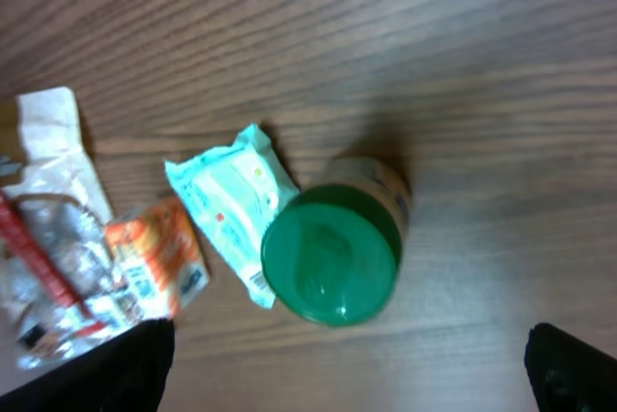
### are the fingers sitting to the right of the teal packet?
yes

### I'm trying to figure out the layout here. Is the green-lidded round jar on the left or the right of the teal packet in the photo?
right

